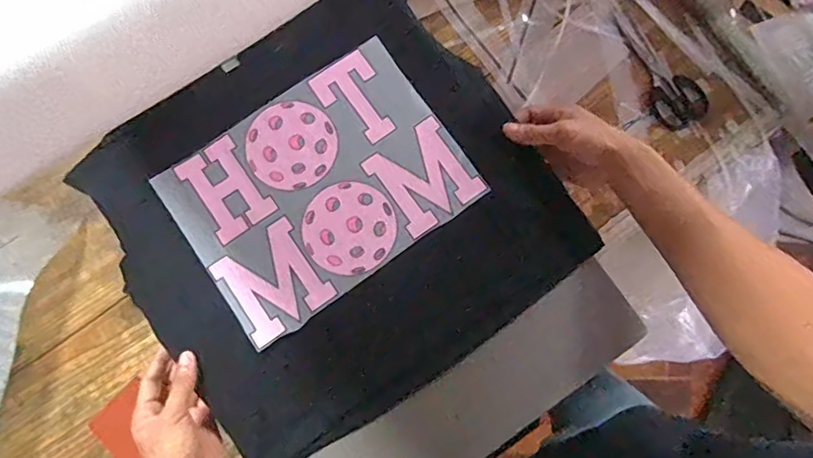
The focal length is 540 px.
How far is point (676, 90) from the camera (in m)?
0.708
